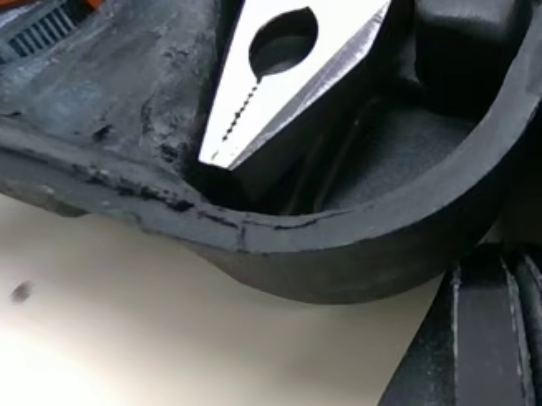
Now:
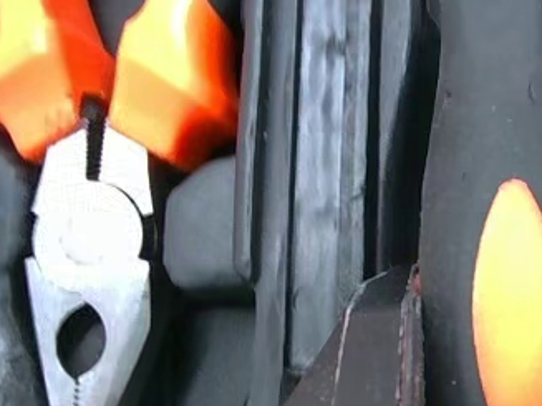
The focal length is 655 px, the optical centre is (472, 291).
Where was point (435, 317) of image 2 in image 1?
moved
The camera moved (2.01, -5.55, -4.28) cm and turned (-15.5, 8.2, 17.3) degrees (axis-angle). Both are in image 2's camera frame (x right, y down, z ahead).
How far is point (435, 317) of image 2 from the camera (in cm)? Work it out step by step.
Same point in image 1: it moved, so can't triangulate
Depth by eye ≈ 7.8 cm
